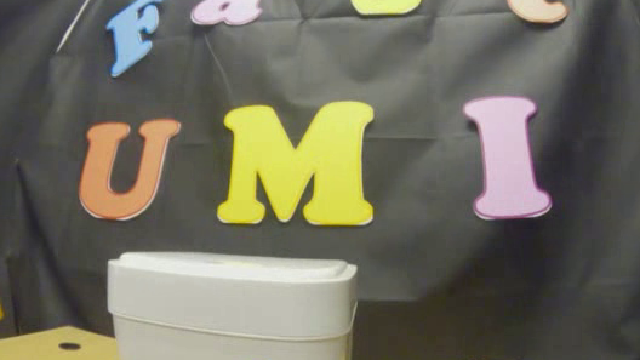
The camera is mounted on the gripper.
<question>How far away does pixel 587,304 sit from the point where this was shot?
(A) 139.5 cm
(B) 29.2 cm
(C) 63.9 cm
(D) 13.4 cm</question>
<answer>(C) 63.9 cm</answer>
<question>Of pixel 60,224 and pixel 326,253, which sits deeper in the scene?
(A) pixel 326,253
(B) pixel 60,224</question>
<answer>(B) pixel 60,224</answer>
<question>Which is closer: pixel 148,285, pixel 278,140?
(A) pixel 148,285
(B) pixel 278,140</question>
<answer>(A) pixel 148,285</answer>
